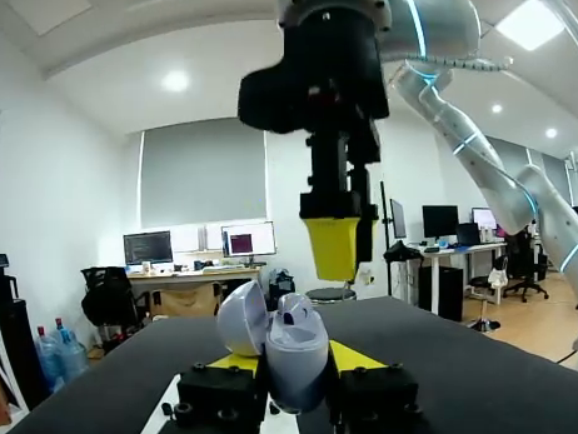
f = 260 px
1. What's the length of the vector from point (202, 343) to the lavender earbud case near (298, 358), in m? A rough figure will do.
0.4
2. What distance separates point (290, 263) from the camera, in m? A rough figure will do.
2.9
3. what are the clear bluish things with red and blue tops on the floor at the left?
they look like large plastic water bottles.
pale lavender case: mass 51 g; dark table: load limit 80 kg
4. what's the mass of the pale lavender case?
51 g
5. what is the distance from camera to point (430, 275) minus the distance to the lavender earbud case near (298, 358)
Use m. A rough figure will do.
2.2
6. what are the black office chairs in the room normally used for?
sitting at a desk
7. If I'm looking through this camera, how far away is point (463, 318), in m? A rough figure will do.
2.0
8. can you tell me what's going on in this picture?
a robot arm with a yellow-tipped gripper hangs over a dark table while another gripper holds a pale lavender case, with office desks and monitors in the background.
